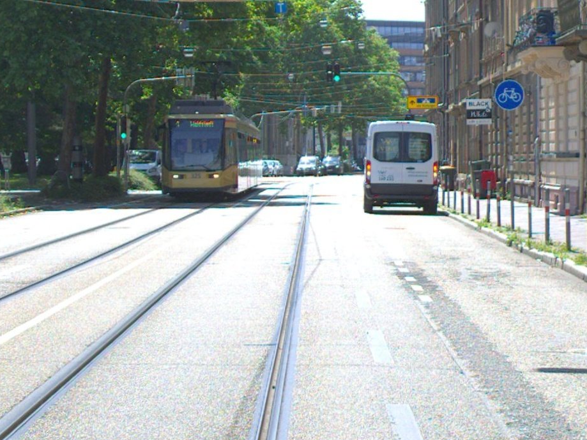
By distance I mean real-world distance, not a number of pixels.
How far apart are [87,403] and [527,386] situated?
3.13m

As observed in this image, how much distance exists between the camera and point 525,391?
1453 centimetres

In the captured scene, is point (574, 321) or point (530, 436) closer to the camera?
point (530, 436)

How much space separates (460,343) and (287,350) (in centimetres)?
163

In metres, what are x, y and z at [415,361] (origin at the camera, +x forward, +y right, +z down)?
(16.52, 0.92, 1.06)

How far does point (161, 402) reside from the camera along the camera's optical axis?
1371 centimetres

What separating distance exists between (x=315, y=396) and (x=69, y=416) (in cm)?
174

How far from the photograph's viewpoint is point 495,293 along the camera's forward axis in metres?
25.0

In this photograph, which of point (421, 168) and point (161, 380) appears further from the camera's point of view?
point (421, 168)

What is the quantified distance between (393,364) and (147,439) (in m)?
4.52

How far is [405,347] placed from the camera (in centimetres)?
1770

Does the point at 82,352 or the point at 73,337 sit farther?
the point at 73,337

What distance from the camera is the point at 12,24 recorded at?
231ft

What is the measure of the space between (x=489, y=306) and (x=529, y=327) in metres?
3.00

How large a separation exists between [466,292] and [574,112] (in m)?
34.0

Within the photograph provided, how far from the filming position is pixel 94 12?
71697 mm

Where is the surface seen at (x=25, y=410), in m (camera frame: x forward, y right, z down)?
(13.18, -1.61, 1.13)

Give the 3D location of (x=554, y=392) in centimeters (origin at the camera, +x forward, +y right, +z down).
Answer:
(1444, 172, 113)

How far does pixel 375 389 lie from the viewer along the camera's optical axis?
14.4m

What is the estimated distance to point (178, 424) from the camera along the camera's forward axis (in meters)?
12.5

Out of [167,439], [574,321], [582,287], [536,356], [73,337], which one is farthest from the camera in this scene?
[582,287]

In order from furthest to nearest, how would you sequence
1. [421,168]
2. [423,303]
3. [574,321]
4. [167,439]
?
1. [421,168]
2. [423,303]
3. [574,321]
4. [167,439]

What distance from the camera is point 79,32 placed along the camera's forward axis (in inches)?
2771
